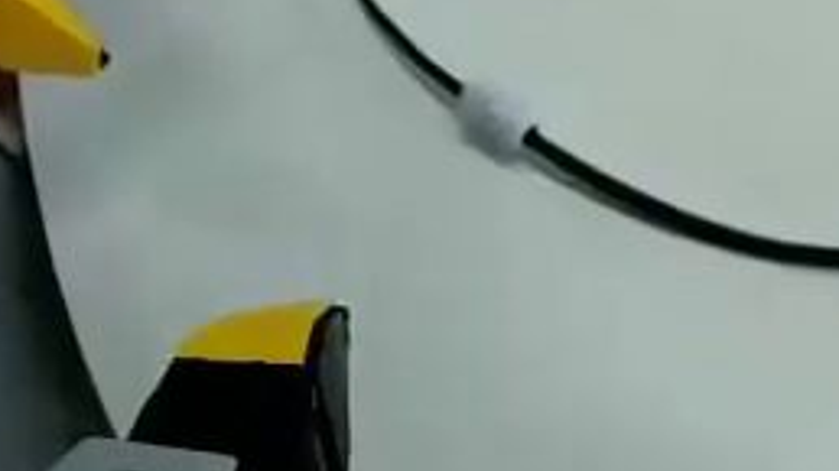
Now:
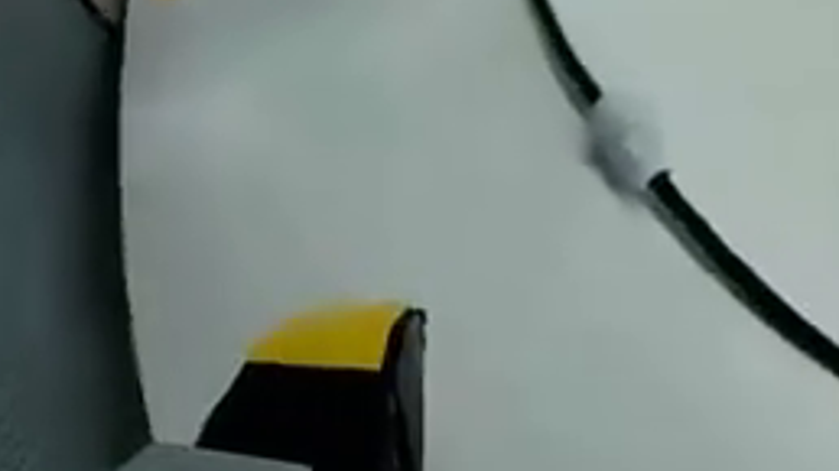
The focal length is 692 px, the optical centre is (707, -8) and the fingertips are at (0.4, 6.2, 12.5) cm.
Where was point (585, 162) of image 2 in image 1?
[463, 143]
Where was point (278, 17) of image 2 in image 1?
[169, 103]
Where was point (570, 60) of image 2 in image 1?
[431, 68]
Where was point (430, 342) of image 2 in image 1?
[353, 339]
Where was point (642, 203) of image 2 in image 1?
[521, 161]
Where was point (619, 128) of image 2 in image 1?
[485, 100]
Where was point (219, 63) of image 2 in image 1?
[126, 157]
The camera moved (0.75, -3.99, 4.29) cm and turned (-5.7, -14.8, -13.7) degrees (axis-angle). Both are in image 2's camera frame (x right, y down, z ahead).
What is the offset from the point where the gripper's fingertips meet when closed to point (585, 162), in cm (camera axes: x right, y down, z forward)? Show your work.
In image 1: (463, 143)
Lens distortion: large, but it has little effect on this depth
Without the rotation = (463, 143) rotated by (5.7, 14.8, 13.7) degrees = (633, 29)
Shift in y = 29 - 162 = -133 px
Pixels from centre = 29 - (-8) = 37 px
Depth = (focal length × move down - pixels from centre × move ahead) / shift = (692 × (-3.99) - 37 × 4.29) / (-133) = (-2761.08 - 158.73) / (-133) = -2919.81 / (-133) = 22.0 cm
Right of the camera ≈ -4.0 cm
Down from the camera ≈ 5.6 cm
Offset = (right, down, depth) - fingertips = (-4.0, 5.6, 22.0) - (0.4, 6.2, 12.5) = (-4.4, -0.6, 9.5) cm
Would the fingertips close on that exact spot? no
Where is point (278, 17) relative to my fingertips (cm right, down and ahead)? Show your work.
In image 1: (169, 103)
Lens distortion: too large to triangulate
Estimated depth ≈ 26.2 cm
Right of the camera ≈ -18.9 cm
Down from the camera ≈ 1.1 cm
Offset = (right, down, depth) - fingertips = (-18.9, 1.1, 26.2) - (0.4, 6.2, 12.5) = (-19.3, -5.1, 13.7) cm
Would the fingertips close on that exact spot? no
